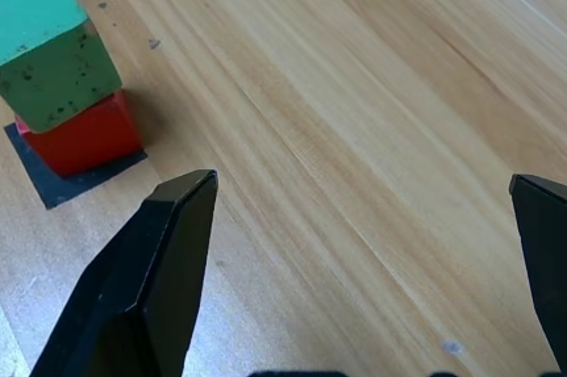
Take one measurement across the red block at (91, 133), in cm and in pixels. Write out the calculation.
Actual size ~ 4.1 cm
Endpoints: (32, 149), (132, 123)
Size in pixels = sqrt((132 - 32)**2 + (149 - 123)**2) = 103 px
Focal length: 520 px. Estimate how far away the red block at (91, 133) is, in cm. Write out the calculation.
Depth = focal length * actual size / size in pixels = 520 * 4.1 / 103 = 20.7 cm
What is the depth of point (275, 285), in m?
0.213
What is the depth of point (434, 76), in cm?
26.4
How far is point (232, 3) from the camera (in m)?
0.289
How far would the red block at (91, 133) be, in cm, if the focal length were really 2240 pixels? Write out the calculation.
Depth = focal length * actual size / size in pixels = 2240 * 4.1 / 103 = 89.2 cm
